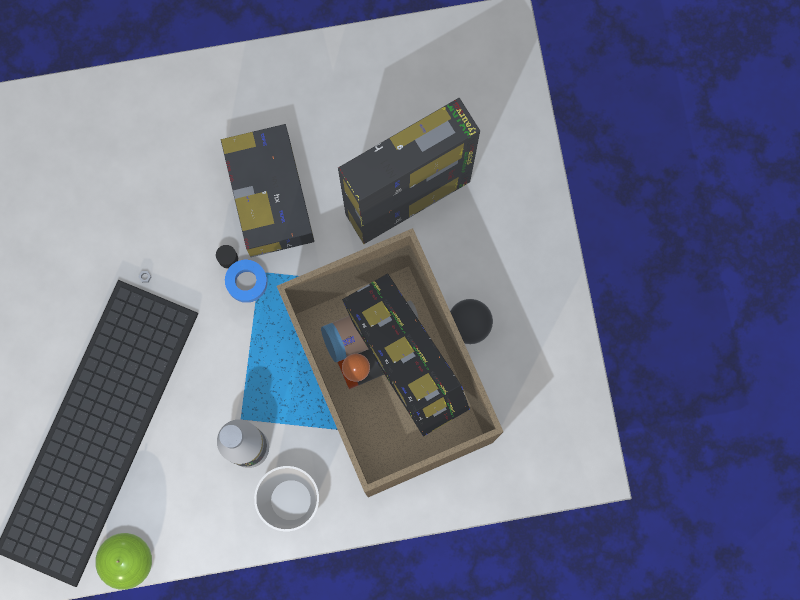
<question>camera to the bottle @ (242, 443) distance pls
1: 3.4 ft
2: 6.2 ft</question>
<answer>2</answer>
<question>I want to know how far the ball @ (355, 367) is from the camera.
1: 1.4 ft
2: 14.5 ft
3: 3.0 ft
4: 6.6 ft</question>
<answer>4</answer>
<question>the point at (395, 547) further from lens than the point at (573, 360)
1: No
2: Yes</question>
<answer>2</answer>
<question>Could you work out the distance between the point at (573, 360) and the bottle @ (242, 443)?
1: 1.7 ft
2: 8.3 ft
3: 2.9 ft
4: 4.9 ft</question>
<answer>1</answer>
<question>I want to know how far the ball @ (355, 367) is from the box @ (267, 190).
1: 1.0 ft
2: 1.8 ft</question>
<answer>1</answer>
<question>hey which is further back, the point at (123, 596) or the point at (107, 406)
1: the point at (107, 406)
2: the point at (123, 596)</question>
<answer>2</answer>
